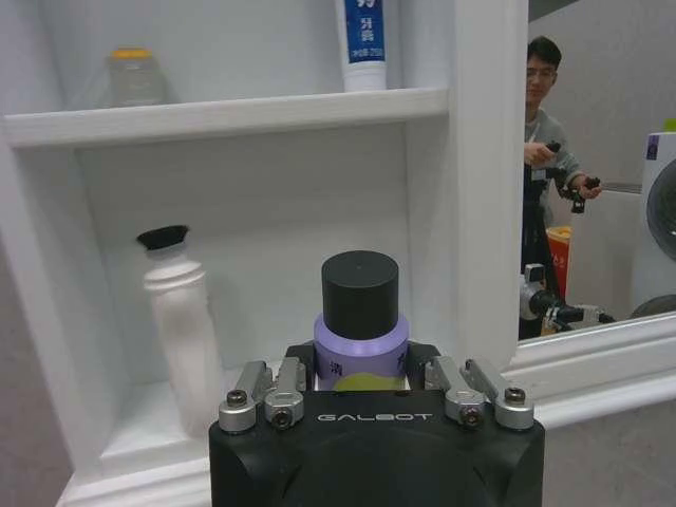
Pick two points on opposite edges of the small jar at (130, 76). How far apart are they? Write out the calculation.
Physical size ≈ 3.7 cm
Opposite edges: (108, 78), (163, 75)
Size in the image = √((163 − 108)² + (78 − 75)²) = 55 px
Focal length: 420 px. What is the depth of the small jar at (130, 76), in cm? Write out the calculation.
Depth = focal length × physical size / size in the image = 420 × 3.7 / 55 = 28.3 cm
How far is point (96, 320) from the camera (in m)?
0.32
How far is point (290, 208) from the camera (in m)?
0.36
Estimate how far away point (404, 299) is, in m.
0.38
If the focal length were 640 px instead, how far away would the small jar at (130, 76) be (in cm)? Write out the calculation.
Depth = focal length × physical size / size in the image = 640 × 3.7 / 55 = 43.1 cm
